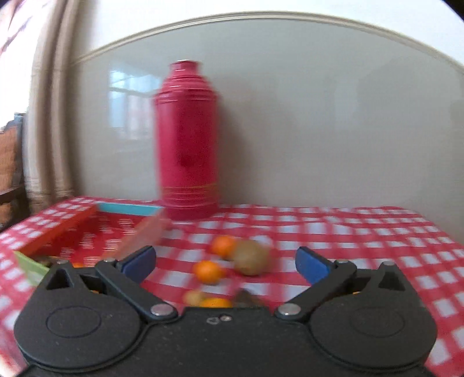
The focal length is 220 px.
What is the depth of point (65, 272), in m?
0.069
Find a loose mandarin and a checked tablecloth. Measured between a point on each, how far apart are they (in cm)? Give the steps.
Loose mandarin: pixel (208, 272), depth ≈ 25.6 cm
Checked tablecloth: pixel (348, 232), depth ≈ 37.6 cm
Gap across the image ≈ 26.5 cm
Depth gap = 37.6 - 25.6 = 12.0 cm
Total distance = sqrt(gap across the image^2 + depth gap^2) = sqrt(26.5^2 + 12.0^2) = 29.1 cm
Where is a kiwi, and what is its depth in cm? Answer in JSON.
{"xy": [251, 258], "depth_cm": 27.0}
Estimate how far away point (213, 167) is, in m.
0.468
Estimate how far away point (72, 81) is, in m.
0.592
